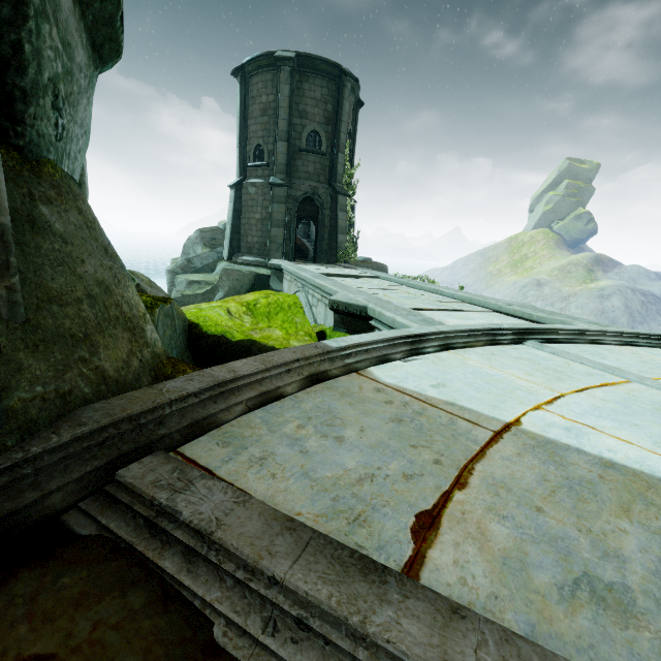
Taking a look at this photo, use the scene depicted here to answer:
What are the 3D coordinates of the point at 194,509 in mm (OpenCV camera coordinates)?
(-541, 713, 1315)

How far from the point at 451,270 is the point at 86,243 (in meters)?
75.4

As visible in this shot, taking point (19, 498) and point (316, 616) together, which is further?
point (19, 498)

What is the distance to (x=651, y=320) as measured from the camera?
3628 centimetres

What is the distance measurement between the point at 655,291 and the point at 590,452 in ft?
179

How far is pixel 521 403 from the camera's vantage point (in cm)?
266

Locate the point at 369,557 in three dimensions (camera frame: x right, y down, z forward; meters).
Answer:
(0.14, 0.81, 1.18)

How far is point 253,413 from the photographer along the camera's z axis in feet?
7.05

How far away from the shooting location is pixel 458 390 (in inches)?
110

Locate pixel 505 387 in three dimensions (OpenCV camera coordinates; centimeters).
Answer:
(156, 51, 295)

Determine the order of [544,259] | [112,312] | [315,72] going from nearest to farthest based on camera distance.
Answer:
[112,312], [315,72], [544,259]

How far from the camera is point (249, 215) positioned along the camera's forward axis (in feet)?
60.2

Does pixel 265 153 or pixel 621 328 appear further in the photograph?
pixel 265 153

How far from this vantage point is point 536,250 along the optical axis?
190ft

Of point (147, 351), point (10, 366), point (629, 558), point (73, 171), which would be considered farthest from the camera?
point (73, 171)

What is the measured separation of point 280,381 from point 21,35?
2.42 meters

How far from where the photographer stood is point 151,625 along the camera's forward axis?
1043mm

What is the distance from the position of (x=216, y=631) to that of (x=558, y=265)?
5714 cm

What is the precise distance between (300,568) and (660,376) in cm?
456

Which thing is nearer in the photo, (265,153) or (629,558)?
(629,558)

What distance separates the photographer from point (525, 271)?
178 feet

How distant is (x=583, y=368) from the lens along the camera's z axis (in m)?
3.72

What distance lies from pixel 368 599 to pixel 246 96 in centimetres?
2169
